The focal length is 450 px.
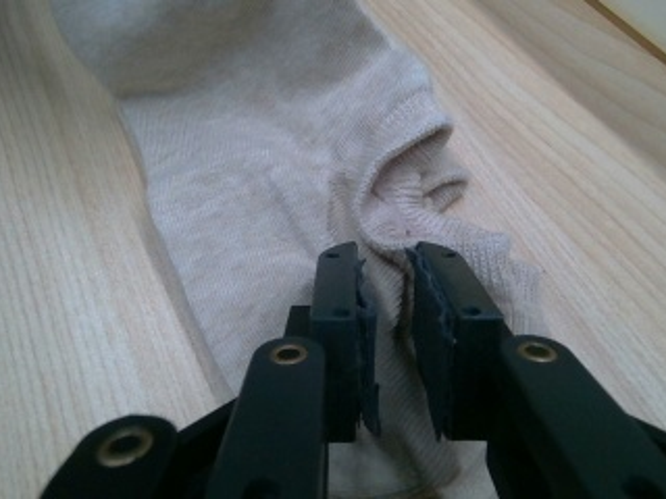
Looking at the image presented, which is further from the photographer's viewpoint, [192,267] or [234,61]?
[234,61]

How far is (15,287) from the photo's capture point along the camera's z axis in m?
0.12

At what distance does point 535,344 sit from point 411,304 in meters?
0.03

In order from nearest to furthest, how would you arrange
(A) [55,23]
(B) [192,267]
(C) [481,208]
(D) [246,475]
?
(D) [246,475]
(B) [192,267]
(C) [481,208]
(A) [55,23]

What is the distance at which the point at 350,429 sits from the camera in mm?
71

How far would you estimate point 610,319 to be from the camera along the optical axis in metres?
0.12

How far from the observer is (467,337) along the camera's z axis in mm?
69

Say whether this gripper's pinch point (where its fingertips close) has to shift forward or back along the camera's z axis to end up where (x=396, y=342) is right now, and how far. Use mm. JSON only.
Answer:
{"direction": "back", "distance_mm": 18}

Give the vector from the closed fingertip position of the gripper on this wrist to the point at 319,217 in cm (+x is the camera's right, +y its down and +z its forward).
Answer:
(-1.6, -1.4, -0.2)

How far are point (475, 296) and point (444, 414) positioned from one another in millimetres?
20

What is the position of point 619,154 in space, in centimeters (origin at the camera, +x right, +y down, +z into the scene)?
(9.1, -3.0, 14.0)

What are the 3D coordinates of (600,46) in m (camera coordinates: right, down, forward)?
(0.100, -0.076, 0.164)

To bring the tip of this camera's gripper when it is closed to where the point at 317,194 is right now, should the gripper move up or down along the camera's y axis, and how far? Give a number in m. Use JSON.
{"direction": "up", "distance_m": 0.020}

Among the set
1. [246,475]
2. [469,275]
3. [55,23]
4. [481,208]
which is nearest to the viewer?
[246,475]

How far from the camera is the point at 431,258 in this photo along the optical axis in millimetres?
86

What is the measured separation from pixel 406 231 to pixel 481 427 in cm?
4.5

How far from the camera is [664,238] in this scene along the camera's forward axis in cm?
12.6

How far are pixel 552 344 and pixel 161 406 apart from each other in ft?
0.28

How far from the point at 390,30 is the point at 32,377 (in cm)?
15.7

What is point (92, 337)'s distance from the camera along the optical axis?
4.49 inches

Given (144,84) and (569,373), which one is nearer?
(569,373)

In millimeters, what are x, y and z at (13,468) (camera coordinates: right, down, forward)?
(-69, 48, 100)

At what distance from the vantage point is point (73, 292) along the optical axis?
12.0 cm

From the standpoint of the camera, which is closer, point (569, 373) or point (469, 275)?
point (569, 373)

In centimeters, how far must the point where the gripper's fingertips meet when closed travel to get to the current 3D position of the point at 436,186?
2.7

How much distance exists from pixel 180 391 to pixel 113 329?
25 millimetres

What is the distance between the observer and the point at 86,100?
5.98 inches
